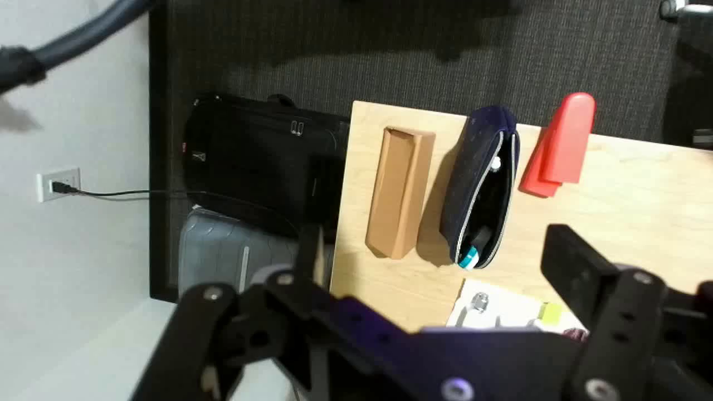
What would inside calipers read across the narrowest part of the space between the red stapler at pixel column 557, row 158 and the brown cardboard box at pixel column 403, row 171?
~12 cm.
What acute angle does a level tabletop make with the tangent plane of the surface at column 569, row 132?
~1°.
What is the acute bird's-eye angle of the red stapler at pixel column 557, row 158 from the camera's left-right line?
~75°.
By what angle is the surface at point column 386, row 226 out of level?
~39°.
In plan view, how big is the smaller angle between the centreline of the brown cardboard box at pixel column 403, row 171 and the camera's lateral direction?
~82°.
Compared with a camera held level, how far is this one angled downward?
~73°.
